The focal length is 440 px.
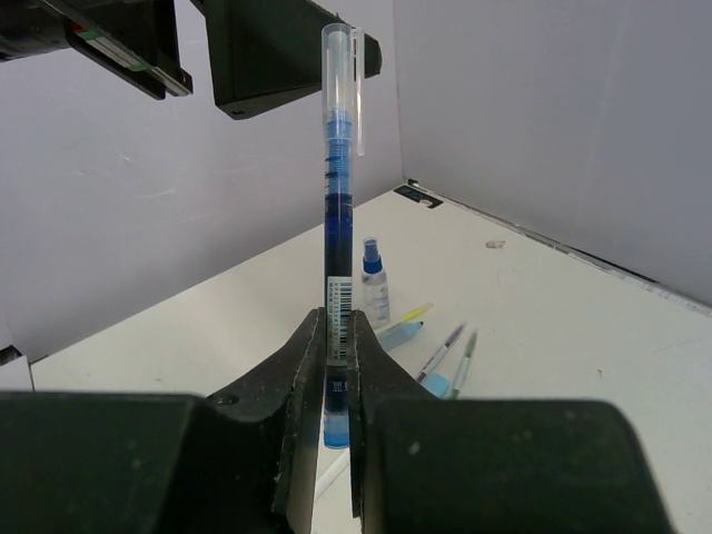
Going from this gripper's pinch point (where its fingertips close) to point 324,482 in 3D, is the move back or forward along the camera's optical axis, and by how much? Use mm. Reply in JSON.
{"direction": "forward", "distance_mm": 271}

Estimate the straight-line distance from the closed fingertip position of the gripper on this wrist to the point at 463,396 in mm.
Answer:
372

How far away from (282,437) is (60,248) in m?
0.666

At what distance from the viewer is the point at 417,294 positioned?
62.0cm

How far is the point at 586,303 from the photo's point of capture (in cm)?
56.9

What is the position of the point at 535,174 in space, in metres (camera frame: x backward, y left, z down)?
(-0.684, -0.283, -0.157)

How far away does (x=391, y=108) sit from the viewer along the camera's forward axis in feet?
2.738

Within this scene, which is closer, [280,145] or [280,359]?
[280,359]

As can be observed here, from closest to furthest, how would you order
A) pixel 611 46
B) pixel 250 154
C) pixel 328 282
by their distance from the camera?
pixel 328 282
pixel 611 46
pixel 250 154

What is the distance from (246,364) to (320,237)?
0.942ft

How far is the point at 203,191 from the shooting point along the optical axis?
687 millimetres

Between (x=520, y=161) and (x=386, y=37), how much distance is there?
0.322 metres

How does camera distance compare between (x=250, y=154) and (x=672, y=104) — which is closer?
(x=672, y=104)

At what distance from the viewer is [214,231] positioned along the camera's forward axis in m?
0.728

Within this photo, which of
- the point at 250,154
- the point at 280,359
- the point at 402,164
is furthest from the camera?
the point at 402,164

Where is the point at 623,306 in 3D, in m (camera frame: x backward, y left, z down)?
(-0.558, -0.345, 0.043)

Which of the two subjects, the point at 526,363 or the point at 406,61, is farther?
the point at 406,61

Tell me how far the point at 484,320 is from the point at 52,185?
23.17 inches

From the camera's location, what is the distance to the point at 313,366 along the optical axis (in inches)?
4.38

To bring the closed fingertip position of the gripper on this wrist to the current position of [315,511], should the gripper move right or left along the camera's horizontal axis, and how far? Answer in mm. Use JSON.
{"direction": "left", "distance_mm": 32}

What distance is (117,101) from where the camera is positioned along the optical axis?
56.4 centimetres

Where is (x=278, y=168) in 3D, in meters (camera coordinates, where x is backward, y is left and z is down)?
(-0.748, 0.134, -0.180)

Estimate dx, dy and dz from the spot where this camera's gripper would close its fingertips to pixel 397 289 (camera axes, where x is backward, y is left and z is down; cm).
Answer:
(-48.4, -6.6, 0.7)

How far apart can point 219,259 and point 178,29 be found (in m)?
0.352

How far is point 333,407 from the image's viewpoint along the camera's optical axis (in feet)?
0.481

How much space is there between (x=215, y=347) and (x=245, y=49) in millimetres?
461

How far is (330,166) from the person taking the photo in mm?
144
